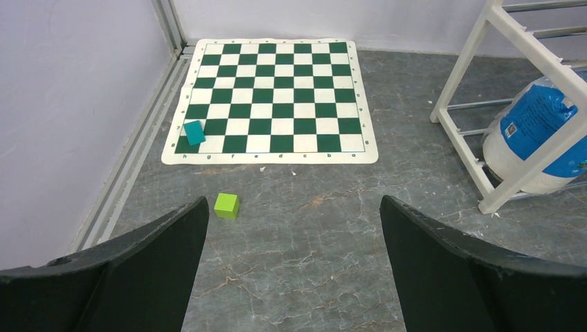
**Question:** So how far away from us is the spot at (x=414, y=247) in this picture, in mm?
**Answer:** Approx. 107 mm.

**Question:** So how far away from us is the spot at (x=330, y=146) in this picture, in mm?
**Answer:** Approx. 473 mm.

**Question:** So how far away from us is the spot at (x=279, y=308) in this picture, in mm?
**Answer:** Approx. 338 mm.

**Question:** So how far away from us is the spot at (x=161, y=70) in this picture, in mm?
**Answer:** Approx. 626 mm.

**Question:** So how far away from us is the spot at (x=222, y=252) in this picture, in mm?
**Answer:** Approx. 375 mm.

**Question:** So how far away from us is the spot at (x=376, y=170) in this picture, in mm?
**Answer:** Approx. 447 mm.

